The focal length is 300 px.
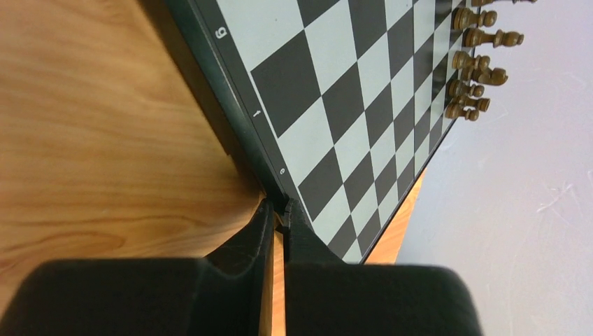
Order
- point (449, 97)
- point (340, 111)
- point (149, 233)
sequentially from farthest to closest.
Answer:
point (449, 97)
point (340, 111)
point (149, 233)

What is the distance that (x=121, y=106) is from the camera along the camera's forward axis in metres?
0.094

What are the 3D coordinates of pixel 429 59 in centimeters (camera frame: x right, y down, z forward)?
(10.8, -8.5, 23.8)

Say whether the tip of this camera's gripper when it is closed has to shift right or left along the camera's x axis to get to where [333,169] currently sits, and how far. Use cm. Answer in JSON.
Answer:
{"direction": "right", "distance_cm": 2.9}

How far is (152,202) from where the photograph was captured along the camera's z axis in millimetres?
112

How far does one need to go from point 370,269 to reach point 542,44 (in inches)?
17.52

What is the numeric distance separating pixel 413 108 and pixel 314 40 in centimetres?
14.1

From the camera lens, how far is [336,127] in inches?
6.44

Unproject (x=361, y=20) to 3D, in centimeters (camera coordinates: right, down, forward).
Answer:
(3.5, -7.4, 15.3)

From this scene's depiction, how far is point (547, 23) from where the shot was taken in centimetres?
34.1

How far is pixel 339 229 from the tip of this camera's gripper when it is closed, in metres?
0.068

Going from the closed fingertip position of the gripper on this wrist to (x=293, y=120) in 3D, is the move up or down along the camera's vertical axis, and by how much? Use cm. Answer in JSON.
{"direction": "up", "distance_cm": 4.0}

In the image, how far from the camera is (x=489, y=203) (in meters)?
0.376

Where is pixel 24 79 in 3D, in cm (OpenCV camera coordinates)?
(-6.8, -2.2, 7.5)

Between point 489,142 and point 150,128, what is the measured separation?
1.325ft

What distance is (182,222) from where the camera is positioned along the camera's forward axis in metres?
0.124

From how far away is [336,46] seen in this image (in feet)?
0.473

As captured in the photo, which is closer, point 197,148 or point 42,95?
point 42,95

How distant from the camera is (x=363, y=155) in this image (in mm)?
199

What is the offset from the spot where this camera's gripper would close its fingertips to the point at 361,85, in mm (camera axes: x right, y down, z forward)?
(45, -66, 22)

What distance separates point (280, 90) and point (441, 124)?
249 millimetres

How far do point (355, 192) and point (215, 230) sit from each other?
103mm

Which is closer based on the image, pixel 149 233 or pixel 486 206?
pixel 149 233

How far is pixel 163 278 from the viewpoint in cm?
3.2

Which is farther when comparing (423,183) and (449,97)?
(423,183)

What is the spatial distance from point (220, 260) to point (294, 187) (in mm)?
79

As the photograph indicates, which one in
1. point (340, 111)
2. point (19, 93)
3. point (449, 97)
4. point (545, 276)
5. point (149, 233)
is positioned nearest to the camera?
point (19, 93)
